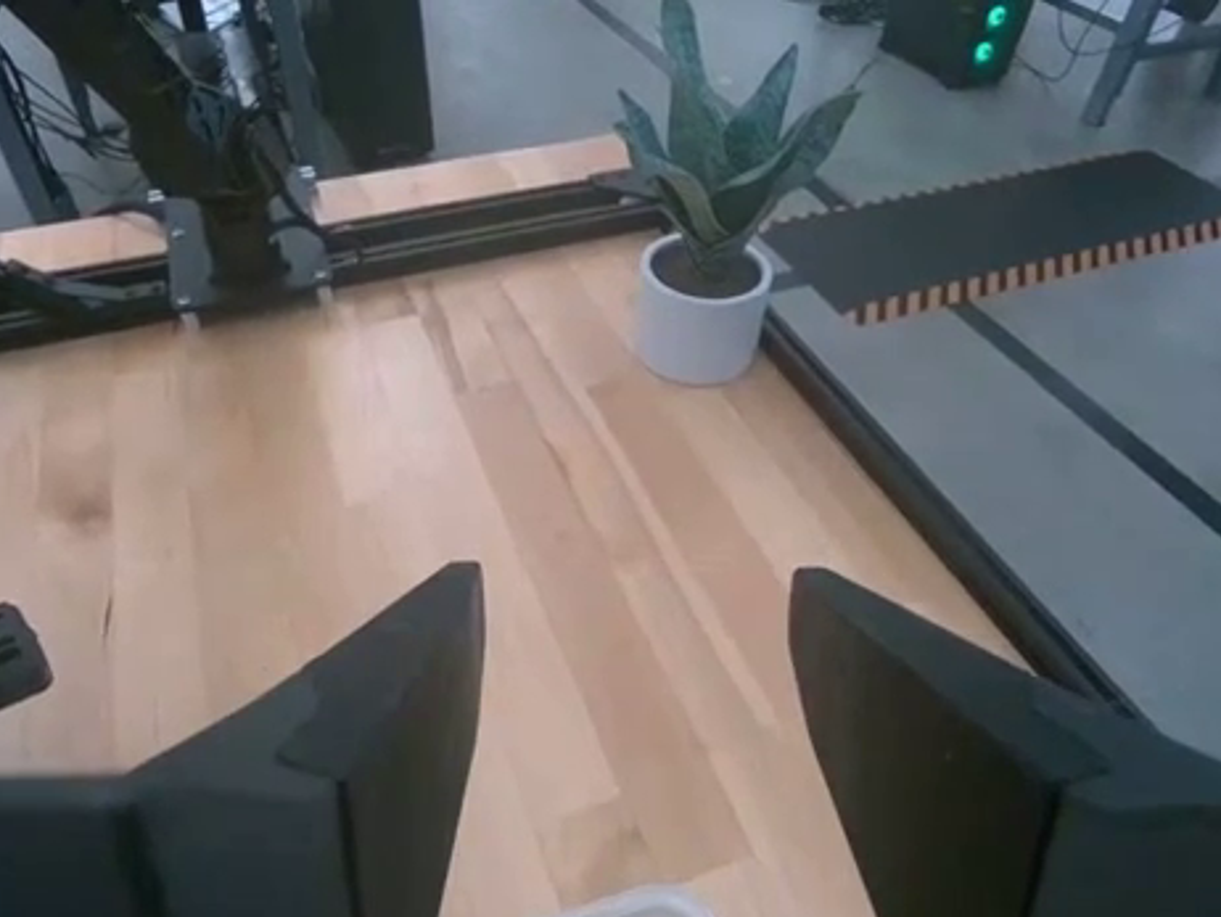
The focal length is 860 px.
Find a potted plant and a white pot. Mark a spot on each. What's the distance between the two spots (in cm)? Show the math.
Potted plant: pixel (728, 162), depth ≈ 54.6 cm
White pot: pixel (699, 331), depth ≈ 61.5 cm
Difference in the image plane ≈ 9.7 cm
Depth difference = 61.5 - 54.6 = 6.9 cm
Distance = sqrt(difference in the image plane^2 + depth difference^2) = sqrt(9.7^2 + 6.9^2) = 11.9 cm
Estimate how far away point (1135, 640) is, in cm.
153.7
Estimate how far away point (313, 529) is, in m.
0.54
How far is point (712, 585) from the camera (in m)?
0.51
